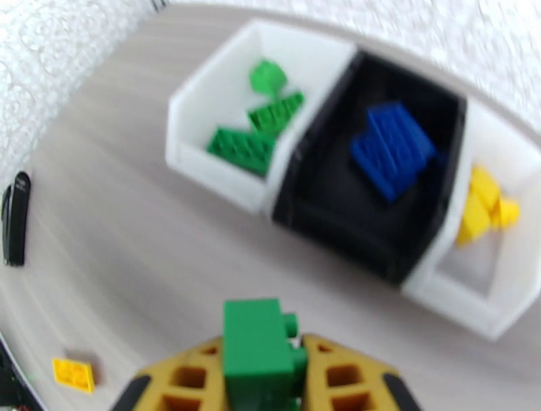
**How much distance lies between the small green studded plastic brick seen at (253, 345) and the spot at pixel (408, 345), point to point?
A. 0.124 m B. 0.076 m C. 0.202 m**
C.

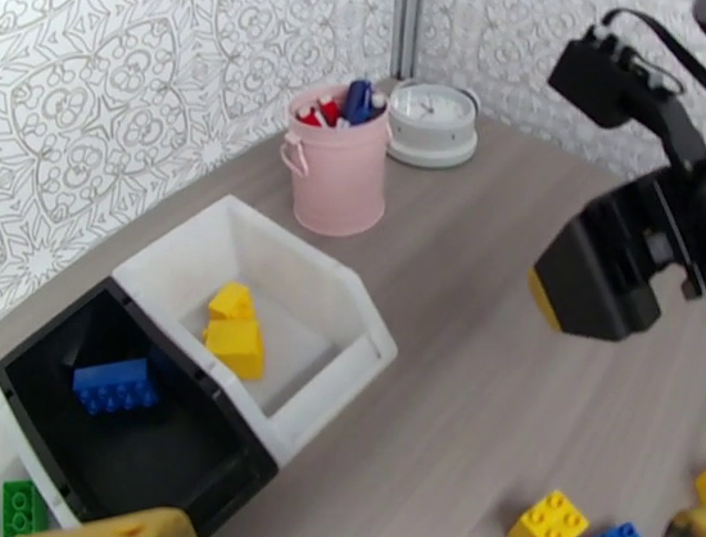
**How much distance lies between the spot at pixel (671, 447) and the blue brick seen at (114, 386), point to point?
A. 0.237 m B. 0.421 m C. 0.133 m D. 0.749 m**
B.

